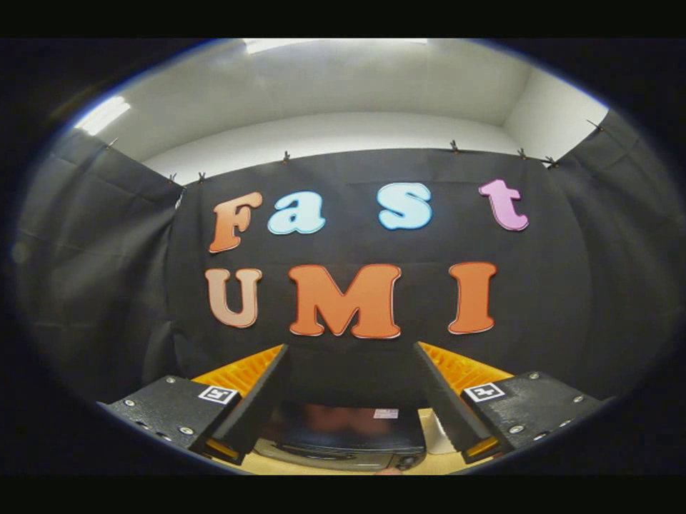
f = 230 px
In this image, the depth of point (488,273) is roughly 632mm.
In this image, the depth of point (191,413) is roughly 51mm.
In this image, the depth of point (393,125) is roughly 1502mm.
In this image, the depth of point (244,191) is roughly 924mm.
